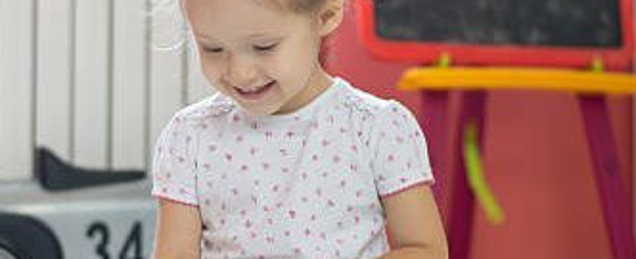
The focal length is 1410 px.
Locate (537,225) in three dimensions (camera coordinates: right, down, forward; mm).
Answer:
(420, 184, 2713)

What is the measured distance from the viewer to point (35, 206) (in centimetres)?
226

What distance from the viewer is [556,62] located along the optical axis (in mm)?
2348

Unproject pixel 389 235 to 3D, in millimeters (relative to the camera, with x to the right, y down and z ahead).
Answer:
(64, 94, 1263)

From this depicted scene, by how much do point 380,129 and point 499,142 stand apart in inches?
57.4

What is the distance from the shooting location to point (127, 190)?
2.31 m

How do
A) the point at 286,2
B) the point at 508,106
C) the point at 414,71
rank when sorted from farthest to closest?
the point at 508,106, the point at 414,71, the point at 286,2

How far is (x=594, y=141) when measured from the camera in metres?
2.39

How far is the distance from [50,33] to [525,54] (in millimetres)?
815

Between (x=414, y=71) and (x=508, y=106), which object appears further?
(x=508, y=106)

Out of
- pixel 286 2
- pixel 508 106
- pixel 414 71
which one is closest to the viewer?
pixel 286 2

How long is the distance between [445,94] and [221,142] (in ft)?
3.42

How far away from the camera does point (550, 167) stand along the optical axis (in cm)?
272

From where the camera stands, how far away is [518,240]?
2.70m

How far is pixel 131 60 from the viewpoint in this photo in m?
2.47

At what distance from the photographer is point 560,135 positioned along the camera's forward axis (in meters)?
2.73

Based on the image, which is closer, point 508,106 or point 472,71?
point 472,71

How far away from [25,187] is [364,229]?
115 cm

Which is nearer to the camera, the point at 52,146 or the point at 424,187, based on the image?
the point at 424,187

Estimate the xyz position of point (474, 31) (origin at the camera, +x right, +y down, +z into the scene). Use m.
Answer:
(0.26, -0.16, 2.32)

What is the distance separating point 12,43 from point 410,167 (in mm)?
1340

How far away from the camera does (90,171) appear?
2310 mm

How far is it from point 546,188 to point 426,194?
1519mm
